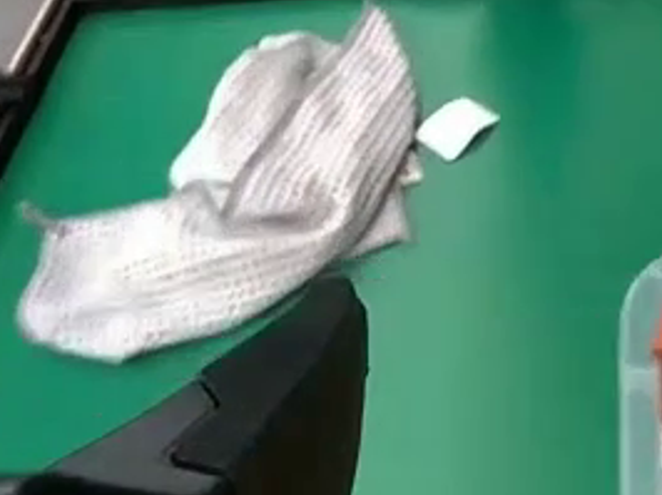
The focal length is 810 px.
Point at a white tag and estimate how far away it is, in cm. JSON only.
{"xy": [466, 118], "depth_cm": 54.5}
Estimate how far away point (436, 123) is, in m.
0.54
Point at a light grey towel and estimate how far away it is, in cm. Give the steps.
Location: (160, 269)
Opposite edges: (20, 304), (414, 97)
Apparent size = √((414 - 20)² + (304 - 97)²) = 445 px
True size ≈ 27.5 cm
Depth = focal length · true size / apparent size = 810 · 27.5 / 445 = 50.1 cm
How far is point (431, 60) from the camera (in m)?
0.59
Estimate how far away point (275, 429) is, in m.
0.07
